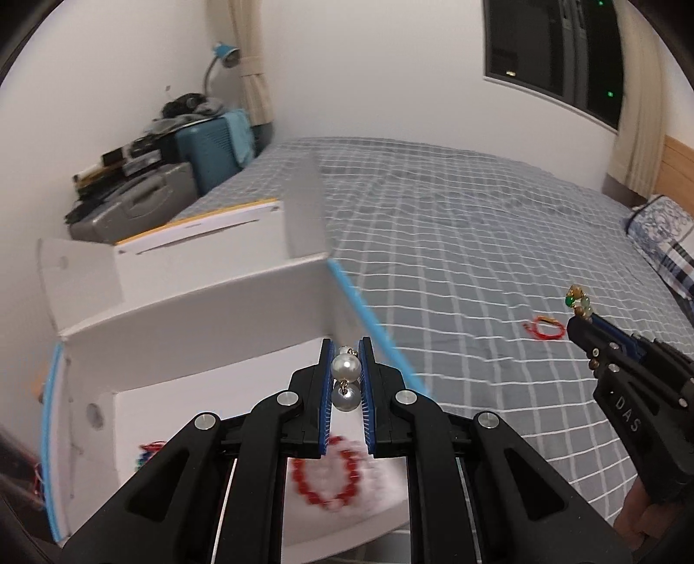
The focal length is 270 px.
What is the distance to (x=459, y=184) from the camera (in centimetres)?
81.9

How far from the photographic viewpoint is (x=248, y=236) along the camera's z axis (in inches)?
17.83

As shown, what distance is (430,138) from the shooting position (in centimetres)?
100.2

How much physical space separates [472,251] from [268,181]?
2.200 feet

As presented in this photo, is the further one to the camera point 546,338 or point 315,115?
point 315,115

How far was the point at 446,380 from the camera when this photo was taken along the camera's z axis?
0.941ft

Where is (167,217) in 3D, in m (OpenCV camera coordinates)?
(-0.565, -0.216, 0.691)

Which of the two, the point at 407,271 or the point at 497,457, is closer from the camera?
the point at 497,457

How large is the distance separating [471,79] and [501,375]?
45.24 inches

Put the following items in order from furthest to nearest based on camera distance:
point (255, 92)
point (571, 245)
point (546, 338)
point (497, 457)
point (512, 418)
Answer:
point (255, 92)
point (571, 245)
point (546, 338)
point (512, 418)
point (497, 457)

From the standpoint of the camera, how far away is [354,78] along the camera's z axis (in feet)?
2.95

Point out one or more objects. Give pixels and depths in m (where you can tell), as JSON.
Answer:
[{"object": "red bead bracelet", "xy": [331, 477]}, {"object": "pillow", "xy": [667, 238]}, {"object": "pearl earring", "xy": [345, 368], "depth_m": 0.101}, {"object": "open white box", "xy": [194, 311], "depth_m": 0.236}]

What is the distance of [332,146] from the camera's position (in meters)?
1.01

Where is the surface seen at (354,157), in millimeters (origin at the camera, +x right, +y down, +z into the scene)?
(36, -483, 931)

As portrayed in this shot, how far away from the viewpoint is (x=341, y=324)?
0.28 metres

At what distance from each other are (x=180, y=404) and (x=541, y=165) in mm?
1484

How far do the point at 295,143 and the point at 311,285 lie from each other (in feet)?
3.35

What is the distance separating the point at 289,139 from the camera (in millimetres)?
1139
